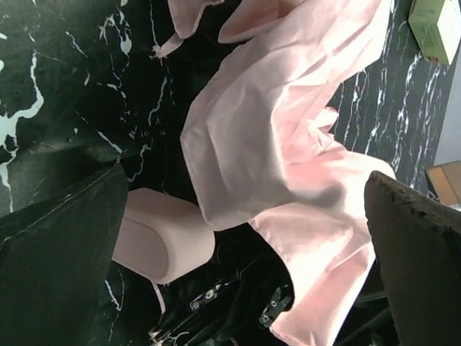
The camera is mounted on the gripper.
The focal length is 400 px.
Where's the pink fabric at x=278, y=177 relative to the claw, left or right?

My answer: right.

